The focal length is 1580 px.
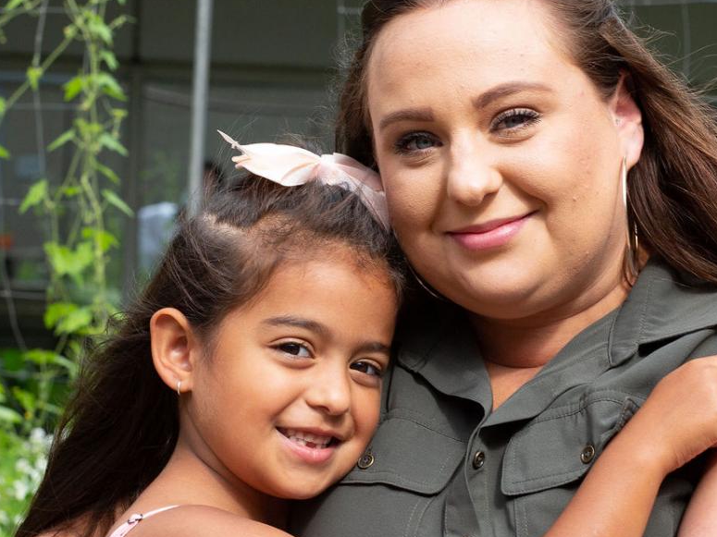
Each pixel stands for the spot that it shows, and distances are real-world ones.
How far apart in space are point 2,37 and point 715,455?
3893 mm

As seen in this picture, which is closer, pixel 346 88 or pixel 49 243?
pixel 346 88

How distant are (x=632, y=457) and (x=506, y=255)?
0.97ft

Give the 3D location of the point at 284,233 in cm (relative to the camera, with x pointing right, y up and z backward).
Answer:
(-8, 4, -175)

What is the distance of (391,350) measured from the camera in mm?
1856

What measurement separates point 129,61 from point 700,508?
31.2 ft

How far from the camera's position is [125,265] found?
1011 cm

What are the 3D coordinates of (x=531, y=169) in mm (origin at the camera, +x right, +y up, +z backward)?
(178, 102, -1624)

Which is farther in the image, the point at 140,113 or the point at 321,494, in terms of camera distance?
the point at 140,113

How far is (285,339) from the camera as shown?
1.73 m

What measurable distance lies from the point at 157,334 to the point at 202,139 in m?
3.31

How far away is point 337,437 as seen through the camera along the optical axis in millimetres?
1743

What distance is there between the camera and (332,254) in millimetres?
1751

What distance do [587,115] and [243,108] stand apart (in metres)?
9.06

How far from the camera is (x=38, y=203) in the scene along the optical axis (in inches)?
211

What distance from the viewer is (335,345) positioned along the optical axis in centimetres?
174

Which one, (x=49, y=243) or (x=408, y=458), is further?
(x=49, y=243)

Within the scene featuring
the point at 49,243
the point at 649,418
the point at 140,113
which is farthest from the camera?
the point at 140,113

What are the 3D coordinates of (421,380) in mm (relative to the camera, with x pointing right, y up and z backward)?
(73, -129, -1814)

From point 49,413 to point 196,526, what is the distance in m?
3.55

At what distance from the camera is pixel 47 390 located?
530cm

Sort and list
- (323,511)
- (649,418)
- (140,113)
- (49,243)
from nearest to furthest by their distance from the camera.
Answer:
(649,418) < (323,511) < (49,243) < (140,113)

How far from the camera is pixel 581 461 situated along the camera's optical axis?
1.59 m
